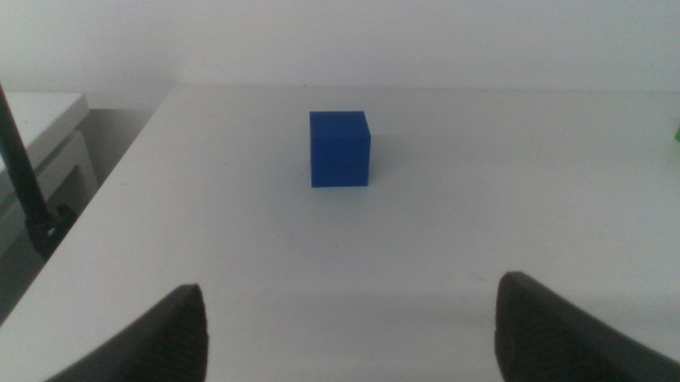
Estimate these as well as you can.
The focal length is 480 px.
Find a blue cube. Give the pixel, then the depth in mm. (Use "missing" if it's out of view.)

(340, 149), 409 mm

